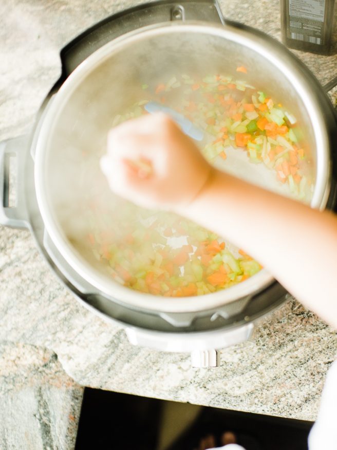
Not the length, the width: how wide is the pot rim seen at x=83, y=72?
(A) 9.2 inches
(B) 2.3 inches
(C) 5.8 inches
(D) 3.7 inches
A
